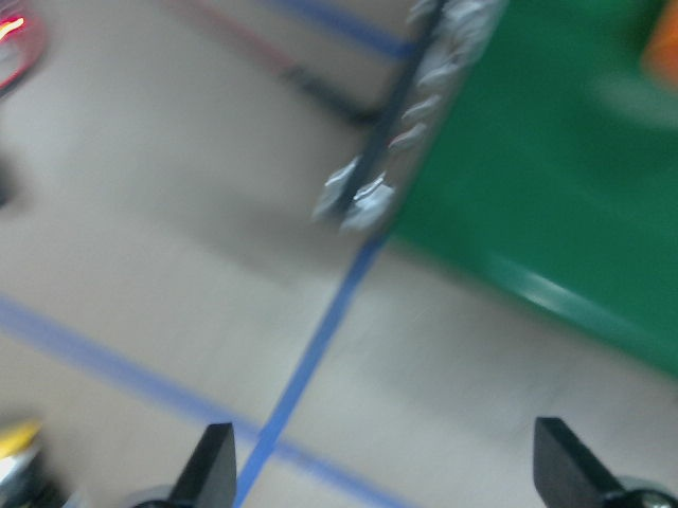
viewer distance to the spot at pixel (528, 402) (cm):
28.6
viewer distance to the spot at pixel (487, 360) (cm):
28.6
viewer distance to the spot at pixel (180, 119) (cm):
28.9
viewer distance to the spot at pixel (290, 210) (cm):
28.8
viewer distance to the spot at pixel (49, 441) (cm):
31.0
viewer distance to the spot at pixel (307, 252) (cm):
28.9
